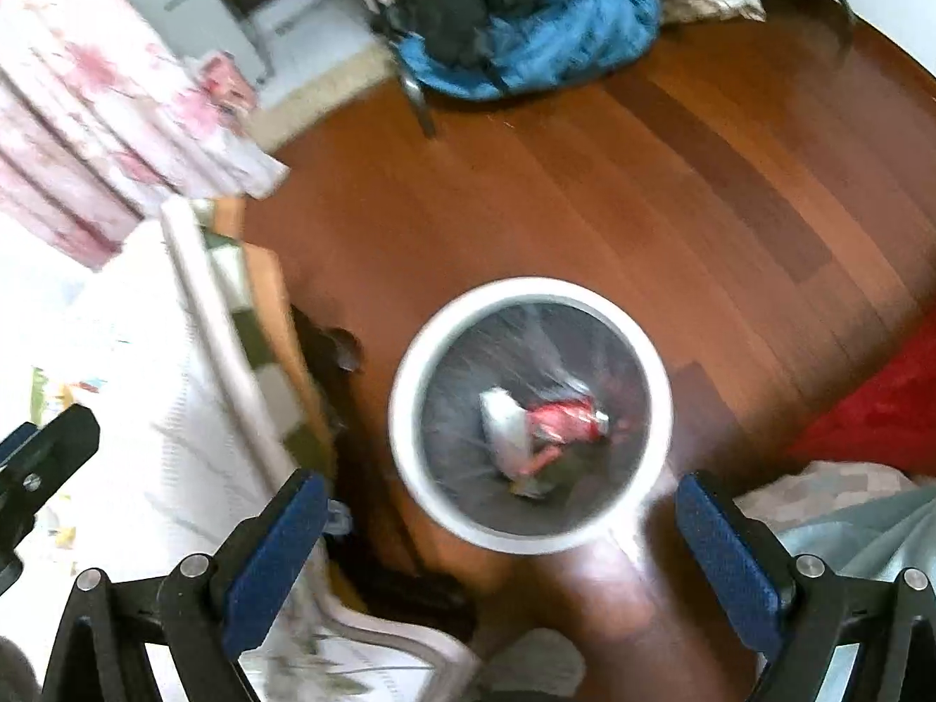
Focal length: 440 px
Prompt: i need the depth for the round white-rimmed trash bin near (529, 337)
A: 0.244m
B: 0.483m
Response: B: 0.483m

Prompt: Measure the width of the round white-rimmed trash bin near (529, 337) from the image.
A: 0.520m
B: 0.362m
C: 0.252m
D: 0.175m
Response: C: 0.252m

